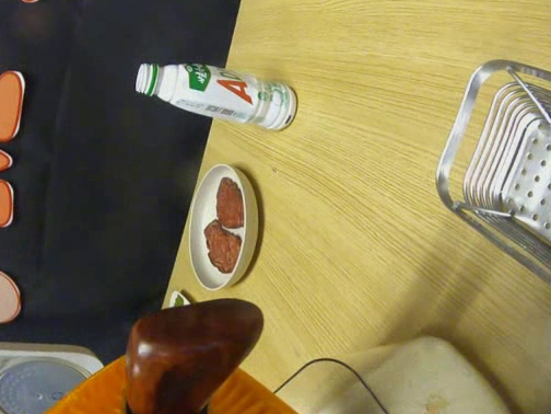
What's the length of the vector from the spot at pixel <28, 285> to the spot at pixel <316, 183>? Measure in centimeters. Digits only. 77.8
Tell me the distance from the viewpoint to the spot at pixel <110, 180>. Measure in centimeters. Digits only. 70.5
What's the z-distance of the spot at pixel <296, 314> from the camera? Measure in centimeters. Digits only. 40.5
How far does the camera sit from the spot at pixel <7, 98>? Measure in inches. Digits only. 19.9
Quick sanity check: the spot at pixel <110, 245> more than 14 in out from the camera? Yep
